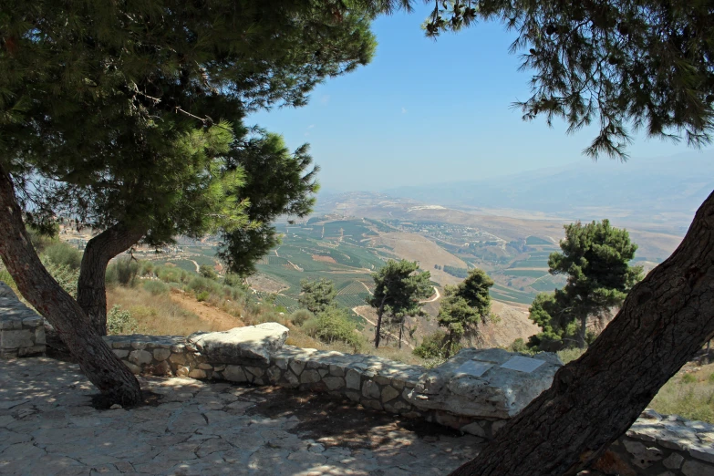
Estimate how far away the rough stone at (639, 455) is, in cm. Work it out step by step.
Endpoints: (622, 442), (662, 455)
Physical span ≈ 29.2 cm
Span in pixels = sqrt((662 - 622)^2 + (455 - 442)^2) = 42 px
Focal length ≈ 440 px
Distance from the camera = focal length * physical span / span in pixels = 440 * 29.2 / 42 = 305.9 cm
